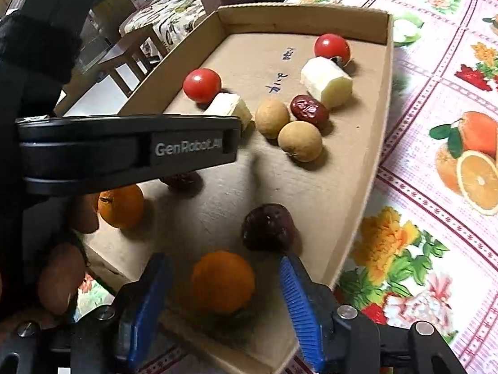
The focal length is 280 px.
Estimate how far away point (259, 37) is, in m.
0.28
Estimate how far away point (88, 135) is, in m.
0.06
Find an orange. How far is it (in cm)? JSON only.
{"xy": [223, 280], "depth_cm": 12.7}
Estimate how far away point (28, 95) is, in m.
0.06
